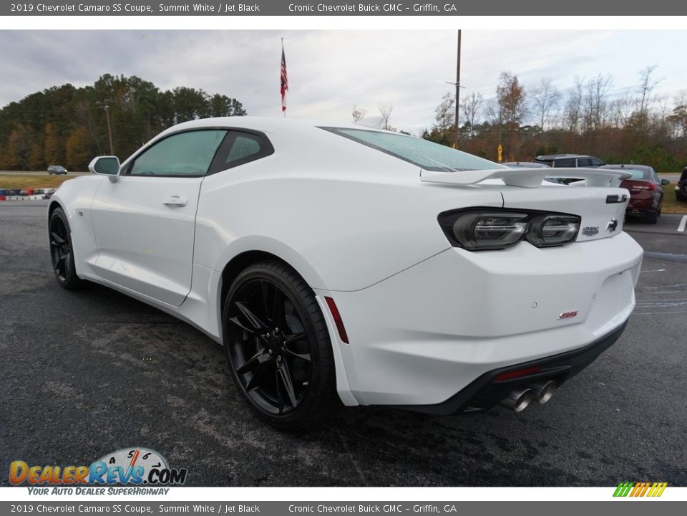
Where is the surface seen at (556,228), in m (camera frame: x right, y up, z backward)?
(0.82, 0.11, -1.70)

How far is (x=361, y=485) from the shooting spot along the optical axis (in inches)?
68.9

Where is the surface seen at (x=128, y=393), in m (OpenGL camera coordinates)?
(-1.16, -0.73, -2.38)

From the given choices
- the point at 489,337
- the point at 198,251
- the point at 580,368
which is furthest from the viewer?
the point at 198,251

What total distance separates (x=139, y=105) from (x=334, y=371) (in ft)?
265

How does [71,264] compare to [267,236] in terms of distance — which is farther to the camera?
[71,264]

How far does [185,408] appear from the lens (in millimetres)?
2262

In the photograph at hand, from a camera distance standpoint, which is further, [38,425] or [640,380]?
[640,380]

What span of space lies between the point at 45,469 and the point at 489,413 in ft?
6.69

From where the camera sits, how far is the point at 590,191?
6.15ft

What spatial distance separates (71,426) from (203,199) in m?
1.26

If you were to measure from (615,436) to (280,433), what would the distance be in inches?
62.9

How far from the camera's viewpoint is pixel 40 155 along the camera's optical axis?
3000 inches

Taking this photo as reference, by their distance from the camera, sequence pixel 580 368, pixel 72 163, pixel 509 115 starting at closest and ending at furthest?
1. pixel 580 368
2. pixel 509 115
3. pixel 72 163

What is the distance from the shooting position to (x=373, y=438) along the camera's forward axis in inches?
81.2

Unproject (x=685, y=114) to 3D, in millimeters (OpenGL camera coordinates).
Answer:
(32670, 13718, -42219)

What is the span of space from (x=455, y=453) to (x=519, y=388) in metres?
0.53

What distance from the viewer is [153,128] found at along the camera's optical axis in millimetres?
72188

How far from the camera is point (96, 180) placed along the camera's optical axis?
3.57 meters

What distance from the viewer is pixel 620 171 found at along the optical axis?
2154 millimetres

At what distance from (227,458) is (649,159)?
48417mm

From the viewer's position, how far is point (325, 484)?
175 centimetres

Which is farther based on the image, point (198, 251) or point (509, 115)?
point (509, 115)
